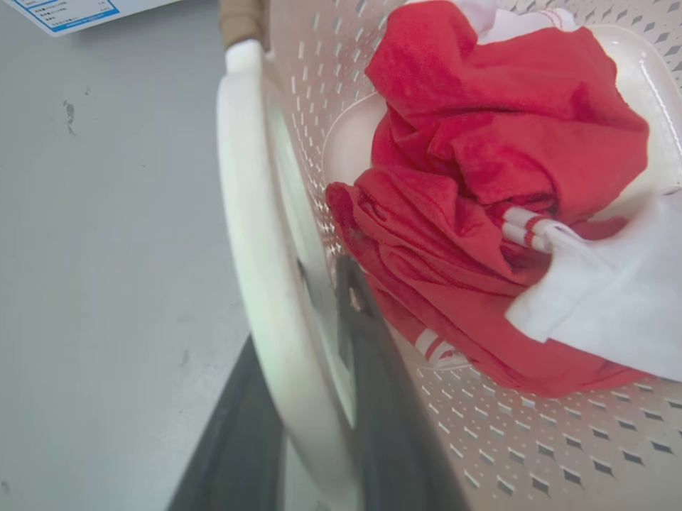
- Work out whether the spot at (483, 133) or the spot at (156, 264) is the more distant one.
- the spot at (156, 264)
- Distance, the spot at (121, 351) to the spot at (119, 188)?
- about 17.8 centimetres
- Please report the distance between the lens and the spot at (121, 351).
- about 36.6 centimetres
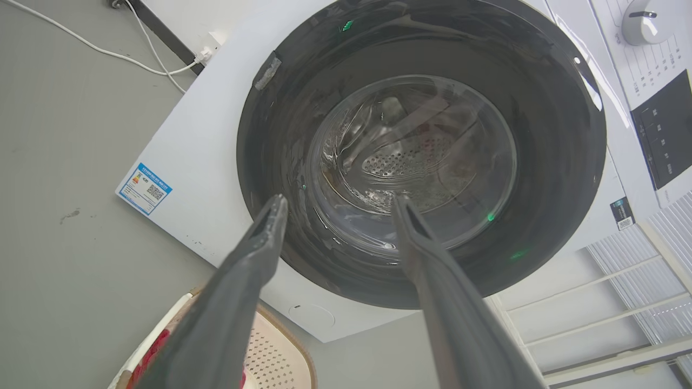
- Work out whether the spot at (629, 68) or the basket seen at (275, 357) is the more distant one.
- the basket seen at (275, 357)
- Distance, the basket seen at (275, 357) to the spot at (629, 68)?
- about 75.0 centimetres
- Please report the distance between the lens and the spot at (439, 32).
- about 28.7 centimetres
